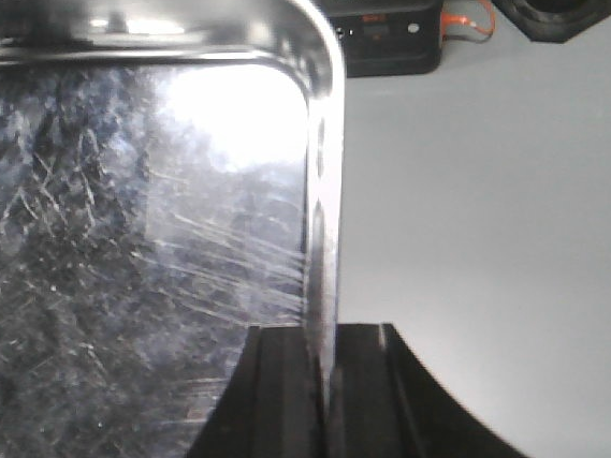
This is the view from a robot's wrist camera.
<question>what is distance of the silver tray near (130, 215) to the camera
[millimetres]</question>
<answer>153 mm from the camera.</answer>
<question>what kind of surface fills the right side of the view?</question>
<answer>plain, smooth grey surface</answer>
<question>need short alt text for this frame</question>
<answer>Wrist-camera view of a scratched metal tray</answer>
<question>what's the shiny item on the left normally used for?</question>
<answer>holding or carrying things</answer>
